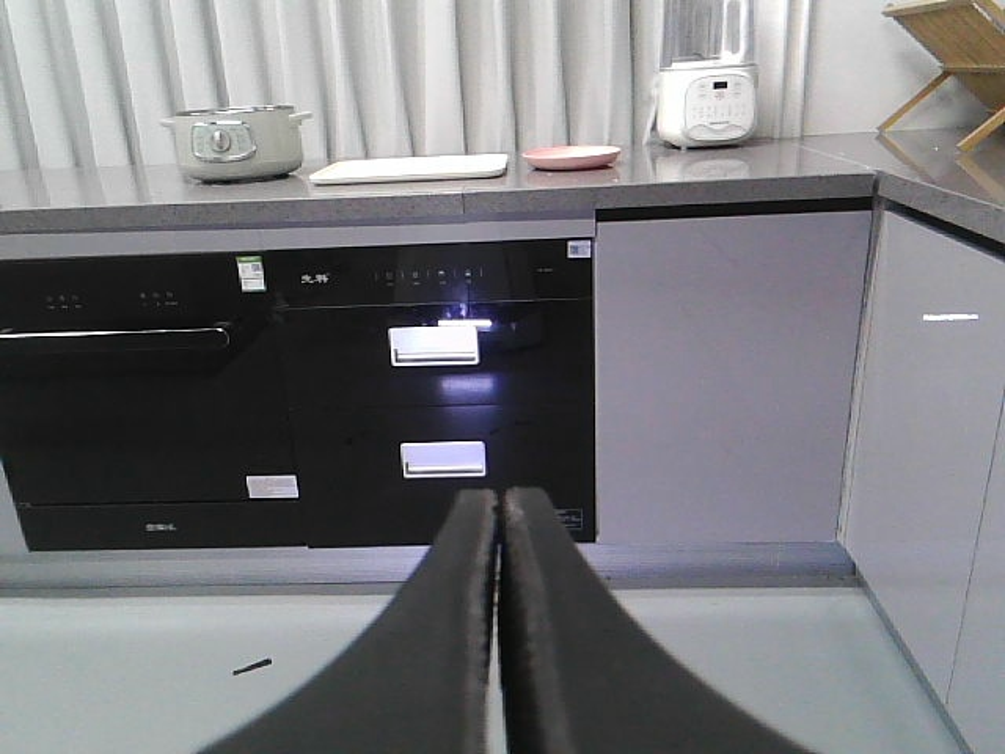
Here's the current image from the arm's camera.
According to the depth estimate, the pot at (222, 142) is 1.50 meters from the camera.
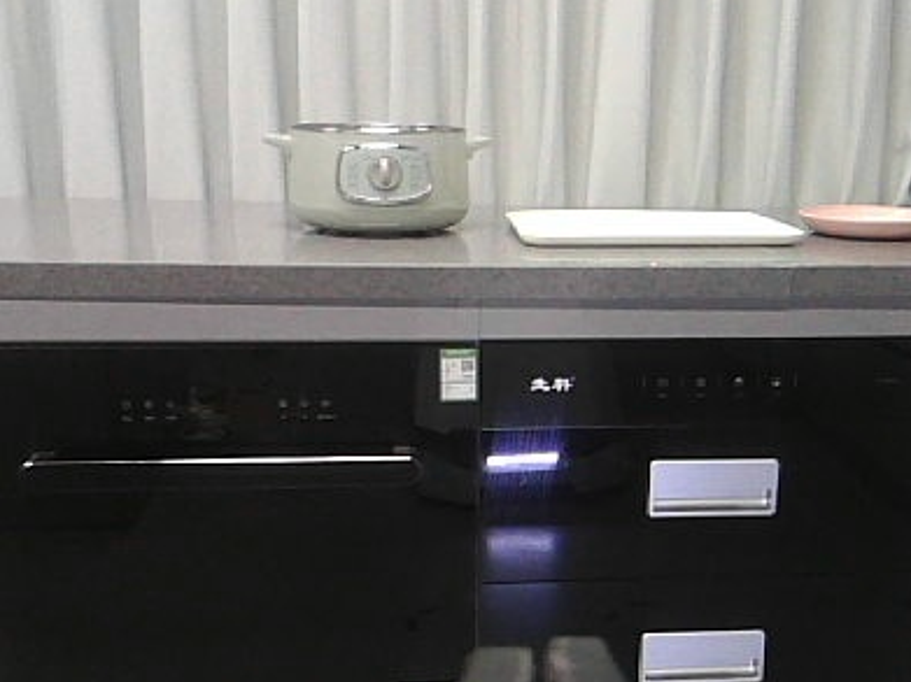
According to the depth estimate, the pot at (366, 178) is 1.45 meters from the camera.
